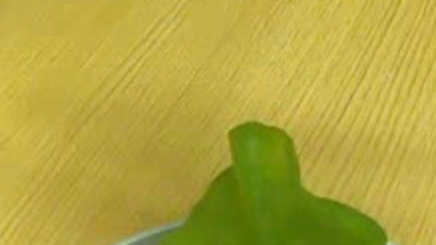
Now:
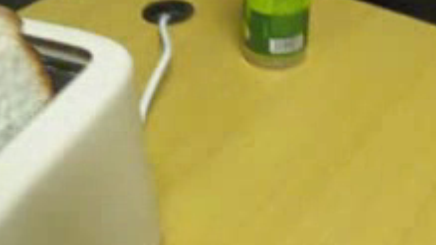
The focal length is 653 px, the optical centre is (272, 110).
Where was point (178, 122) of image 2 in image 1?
out of view
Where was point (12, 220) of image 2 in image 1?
out of view
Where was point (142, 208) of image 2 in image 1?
out of view
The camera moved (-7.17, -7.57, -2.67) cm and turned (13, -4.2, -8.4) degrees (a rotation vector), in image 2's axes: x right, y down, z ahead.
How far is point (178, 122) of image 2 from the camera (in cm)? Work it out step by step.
Same point in image 1: out of view, so can't triangulate
Estimated depth ≈ 53.1 cm
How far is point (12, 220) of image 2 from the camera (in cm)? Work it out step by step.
Same point in image 1: out of view, so can't triangulate
Estimated depth ≈ 22.4 cm
